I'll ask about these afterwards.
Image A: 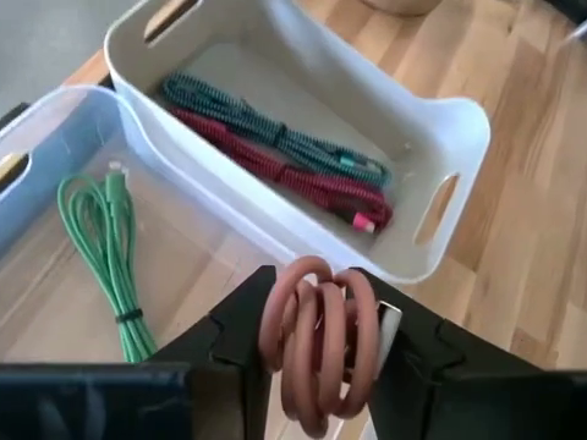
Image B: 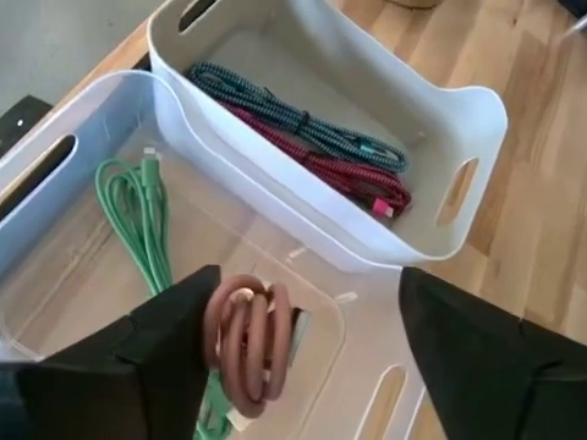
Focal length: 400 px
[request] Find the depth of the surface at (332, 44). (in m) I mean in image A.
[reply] About 0.267 meters.
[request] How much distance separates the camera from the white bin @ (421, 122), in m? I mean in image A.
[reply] About 0.272 meters.
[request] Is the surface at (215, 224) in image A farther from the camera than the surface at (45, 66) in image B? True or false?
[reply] False.
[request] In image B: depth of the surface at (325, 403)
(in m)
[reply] About 0.243 meters.
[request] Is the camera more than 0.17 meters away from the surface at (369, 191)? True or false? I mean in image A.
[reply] True.
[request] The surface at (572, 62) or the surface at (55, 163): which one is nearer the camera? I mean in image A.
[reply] The surface at (55, 163).
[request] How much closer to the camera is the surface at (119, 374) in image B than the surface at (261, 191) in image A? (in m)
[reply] 0.127 meters.
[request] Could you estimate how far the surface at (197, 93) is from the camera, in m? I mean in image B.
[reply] About 0.180 meters.
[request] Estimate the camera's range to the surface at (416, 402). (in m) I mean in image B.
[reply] About 0.265 meters.
